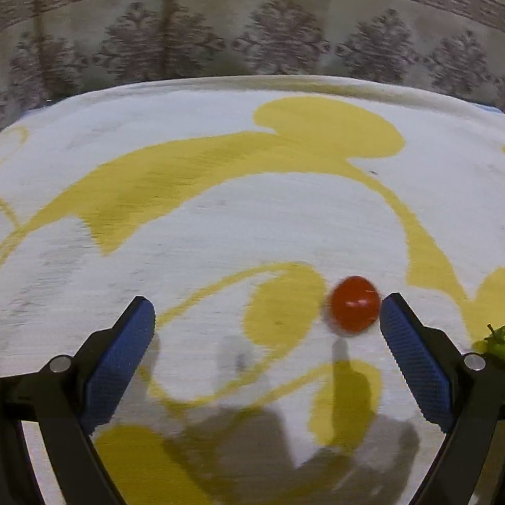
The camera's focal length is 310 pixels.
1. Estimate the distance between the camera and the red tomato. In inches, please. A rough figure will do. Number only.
6
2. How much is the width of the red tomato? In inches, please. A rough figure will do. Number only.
1
